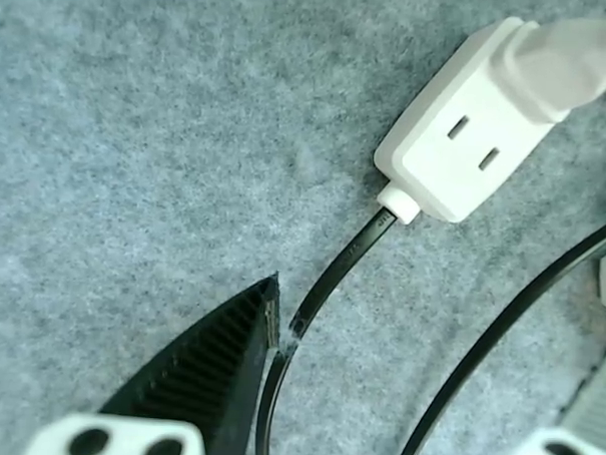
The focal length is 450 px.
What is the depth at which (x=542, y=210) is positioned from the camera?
5.67 inches

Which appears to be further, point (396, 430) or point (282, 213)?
point (396, 430)

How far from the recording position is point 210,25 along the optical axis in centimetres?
11.8

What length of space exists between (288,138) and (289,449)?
0.322 feet

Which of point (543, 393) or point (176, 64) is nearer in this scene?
point (176, 64)

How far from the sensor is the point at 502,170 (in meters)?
0.118

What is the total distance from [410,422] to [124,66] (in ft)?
0.454

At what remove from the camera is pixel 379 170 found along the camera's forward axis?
13.2 cm

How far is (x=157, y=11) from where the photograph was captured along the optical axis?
116 millimetres

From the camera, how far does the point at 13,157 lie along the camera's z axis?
0.117 metres

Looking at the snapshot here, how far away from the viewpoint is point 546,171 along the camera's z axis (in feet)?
0.465

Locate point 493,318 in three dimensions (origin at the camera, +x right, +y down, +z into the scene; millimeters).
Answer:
(62, 30, 149)

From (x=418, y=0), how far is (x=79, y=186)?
10.5 centimetres

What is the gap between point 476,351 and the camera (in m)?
0.139

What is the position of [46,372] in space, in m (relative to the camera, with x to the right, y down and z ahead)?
(-0.072, 0.041, 0.129)

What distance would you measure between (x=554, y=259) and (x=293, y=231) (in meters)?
0.087

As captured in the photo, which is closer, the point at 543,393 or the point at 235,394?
the point at 235,394

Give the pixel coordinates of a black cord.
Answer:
[331, 276]
